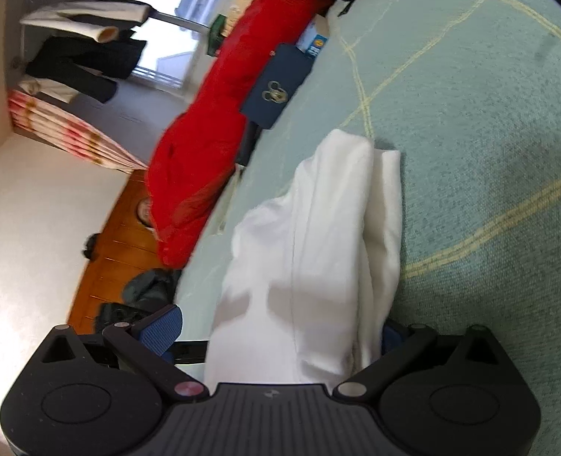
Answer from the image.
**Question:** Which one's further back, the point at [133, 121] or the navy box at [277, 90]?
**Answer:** the point at [133, 121]

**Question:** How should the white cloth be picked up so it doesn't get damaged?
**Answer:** Pinch a fold gently, then lift slowly

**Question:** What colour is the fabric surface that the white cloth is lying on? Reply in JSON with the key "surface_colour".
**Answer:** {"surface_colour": "green"}

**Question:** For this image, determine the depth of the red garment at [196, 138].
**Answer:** 0.839 meters

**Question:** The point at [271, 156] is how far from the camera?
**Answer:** 0.443 meters

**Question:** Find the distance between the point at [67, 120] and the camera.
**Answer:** 1.443 meters

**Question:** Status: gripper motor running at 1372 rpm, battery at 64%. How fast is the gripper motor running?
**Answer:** The gripper motor is running at 1372 rpm.

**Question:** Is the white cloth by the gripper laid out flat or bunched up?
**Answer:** Bunched up

